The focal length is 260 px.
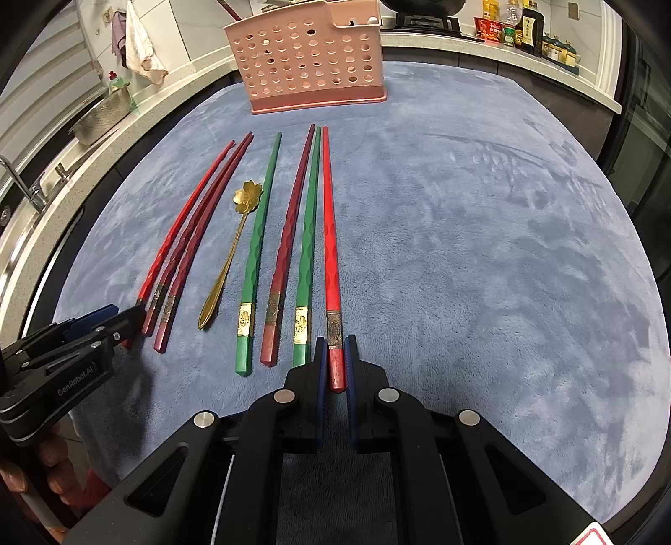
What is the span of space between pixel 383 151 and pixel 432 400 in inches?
7.57

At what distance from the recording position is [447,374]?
10.9 centimetres

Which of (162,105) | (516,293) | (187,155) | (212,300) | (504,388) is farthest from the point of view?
(162,105)

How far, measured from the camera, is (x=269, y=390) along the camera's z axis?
118 mm

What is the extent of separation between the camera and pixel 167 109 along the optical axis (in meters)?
0.40

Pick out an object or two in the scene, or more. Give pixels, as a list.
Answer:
- pink perforated utensil basket [310, 58]
- tap [33, 198]

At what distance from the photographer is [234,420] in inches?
2.66

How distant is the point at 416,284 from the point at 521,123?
288 mm

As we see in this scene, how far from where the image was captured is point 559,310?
11.0 centimetres

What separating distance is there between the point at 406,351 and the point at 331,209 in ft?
0.34

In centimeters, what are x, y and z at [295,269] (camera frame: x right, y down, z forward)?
(-2.5, -0.7, 15.3)

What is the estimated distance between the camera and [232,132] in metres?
0.28

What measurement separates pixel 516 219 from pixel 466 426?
0.15m

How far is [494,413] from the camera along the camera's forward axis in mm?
94

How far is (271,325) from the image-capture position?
132mm

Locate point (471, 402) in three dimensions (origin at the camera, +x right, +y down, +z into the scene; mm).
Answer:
(62, 56, 100)

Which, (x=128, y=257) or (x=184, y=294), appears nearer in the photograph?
(x=184, y=294)

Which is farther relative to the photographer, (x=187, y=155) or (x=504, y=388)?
(x=187, y=155)
